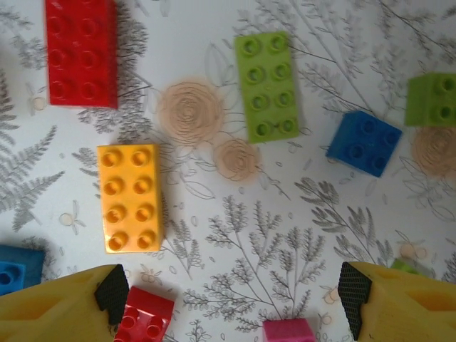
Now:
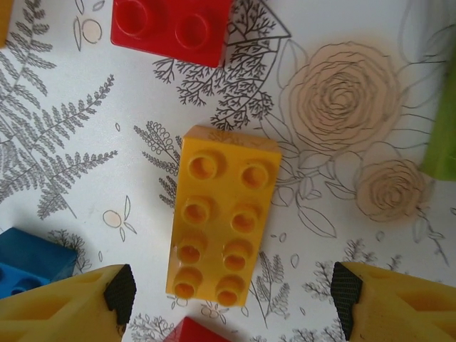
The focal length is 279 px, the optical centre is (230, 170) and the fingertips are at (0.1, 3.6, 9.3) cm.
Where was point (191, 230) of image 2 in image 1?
[111, 201]
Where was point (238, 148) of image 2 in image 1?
[127, 145]
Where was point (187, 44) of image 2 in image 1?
[87, 97]
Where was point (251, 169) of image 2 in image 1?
[137, 155]
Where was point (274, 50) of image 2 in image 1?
[144, 94]
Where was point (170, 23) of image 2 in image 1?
[77, 88]
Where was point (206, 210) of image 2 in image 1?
[117, 185]
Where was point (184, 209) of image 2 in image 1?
[103, 187]
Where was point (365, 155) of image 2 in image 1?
[213, 141]
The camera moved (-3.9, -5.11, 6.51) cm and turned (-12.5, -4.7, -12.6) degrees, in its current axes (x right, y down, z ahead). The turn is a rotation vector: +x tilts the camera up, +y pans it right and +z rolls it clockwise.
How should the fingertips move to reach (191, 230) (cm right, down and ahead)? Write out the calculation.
Match in image 1: (111, 201)
Lens distortion: small
With the camera's turn undone = (111, 201) rotated by (12.5, 4.7, 12.6) degrees = (139, 117)
Parallax in y = 117 - 230 = -113 px
Pixels from centre = 117 - 170 = -53 px
Depth = (focal length × move down - pixels from centre × move ahead) / parallax = (279 × (-5.11) - (-53) × 6.51) / (-113) = (-1425.69 - (-345.03)) / (-113) = -1080.66 / (-113) = 9.6 cm
Right of the camera = (x - centre x) × depth / focal length = (191 - 230) × 9.6 / 279 = -1.3 cm
Down from the camera = (y - centre y) × depth / focal length = (230 - 170) × 9.6 / 279 = 2.1 cm
From the fingertips = (right, down, depth) - fingertips = (-1.3, 2.1, 9.6) - (0.1, 3.6, 9.3) = (-1.4, -1.5, 0.3) cm
Between the fingers? maybe
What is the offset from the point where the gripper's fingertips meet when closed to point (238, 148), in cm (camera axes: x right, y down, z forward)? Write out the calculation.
Match in image 1: (127, 145)
Lens distortion: small
With the camera's turn undone = (127, 145) rotated by (12.5, 4.7, 12.6) degrees = (162, 63)
Parallax in y = 63 - 148 = -85 px
Pixels from centre = 63 - 170 = -107 px
Depth = (focal length × move down - pixels from centre × move ahead) / parallax = (279 × (-5.11) - (-107) × 6.51) / (-85) = (-1425.69 - (-696.57)) / (-85) = -729.12 / (-85) = 8.6 cm
Right of the camera = (x - centre x) × depth / focal length = (238 - 230) × 8.6 / 279 = 0.2 cm
Down from the camera = (y - centre y) × depth / focal length = (148 - 170) × 8.6 / 279 = -0.7 cm
From the fingertips = (right, down, depth) - fingertips = (0.2, -0.7, 8.6) - (0.1, 3.6, 9.3) = (0.1, -4.3, -0.7) cm
Between the fingers? no
